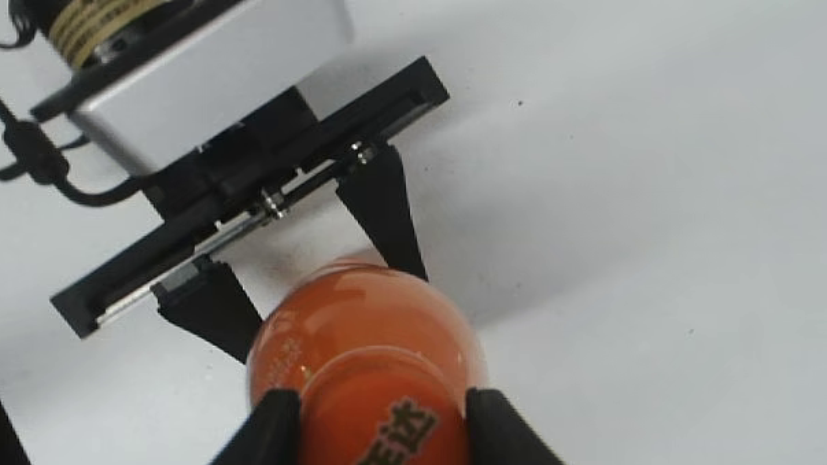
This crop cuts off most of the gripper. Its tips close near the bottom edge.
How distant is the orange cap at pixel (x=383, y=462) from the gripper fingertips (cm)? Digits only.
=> 1.9
